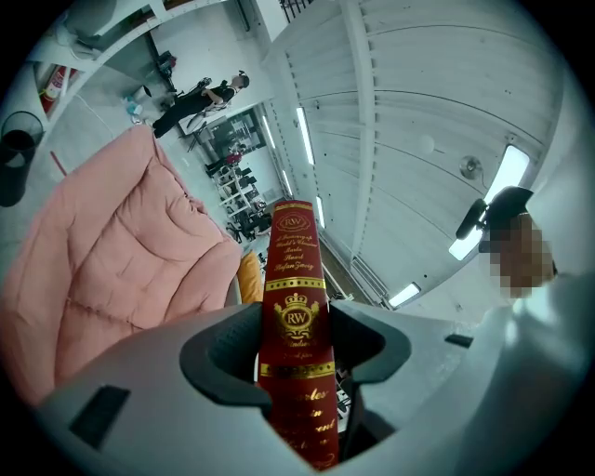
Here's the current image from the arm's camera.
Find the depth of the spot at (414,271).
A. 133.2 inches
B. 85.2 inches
B. 85.2 inches
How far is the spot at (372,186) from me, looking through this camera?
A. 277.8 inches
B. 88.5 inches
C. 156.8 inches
B. 88.5 inches
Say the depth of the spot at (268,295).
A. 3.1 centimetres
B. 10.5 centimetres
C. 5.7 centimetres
B. 10.5 centimetres
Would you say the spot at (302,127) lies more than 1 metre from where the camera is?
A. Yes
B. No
A. Yes
